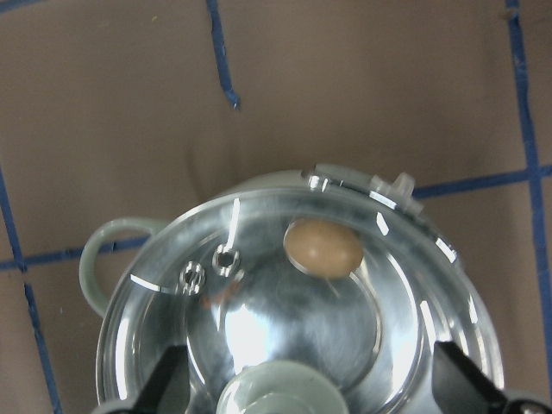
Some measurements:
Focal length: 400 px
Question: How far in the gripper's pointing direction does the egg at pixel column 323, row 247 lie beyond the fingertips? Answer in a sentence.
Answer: Depth-wise, along the approach, the egg at pixel column 323, row 247 lies in front of the fingers by 12.6 cm.

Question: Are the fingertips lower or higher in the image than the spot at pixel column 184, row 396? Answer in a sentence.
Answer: The fingertips are higher in the image.

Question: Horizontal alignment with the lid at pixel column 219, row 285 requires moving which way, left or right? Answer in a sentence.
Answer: Aligning the TCP with the lid at pixel column 219, row 285 requires a shift to the left.

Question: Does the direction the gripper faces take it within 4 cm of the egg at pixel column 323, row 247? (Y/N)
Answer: Y

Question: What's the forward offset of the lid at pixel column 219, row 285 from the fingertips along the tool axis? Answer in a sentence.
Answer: In the gripper's forward direction, the gap from the tips to the lid at pixel column 219, row 285 measures 16.2 cm.

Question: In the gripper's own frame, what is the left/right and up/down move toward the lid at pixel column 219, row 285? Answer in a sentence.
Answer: The alignment correction needed for the lid at pixel column 219, row 285 in the gripper's frame is 5.9 cm to the left and 2.3 cm down.

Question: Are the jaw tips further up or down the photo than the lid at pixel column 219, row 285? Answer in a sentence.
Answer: The jaw tips are further down in the photo.

